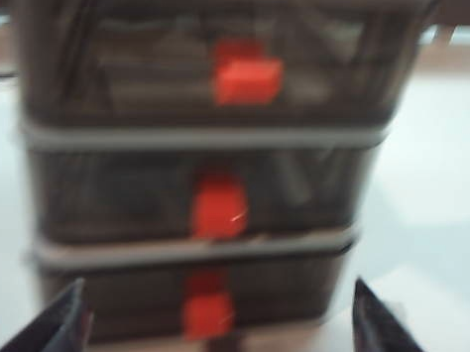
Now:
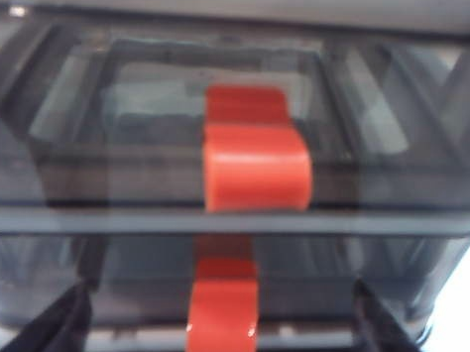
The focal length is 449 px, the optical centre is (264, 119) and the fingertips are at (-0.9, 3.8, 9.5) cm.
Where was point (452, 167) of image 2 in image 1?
[359, 102]
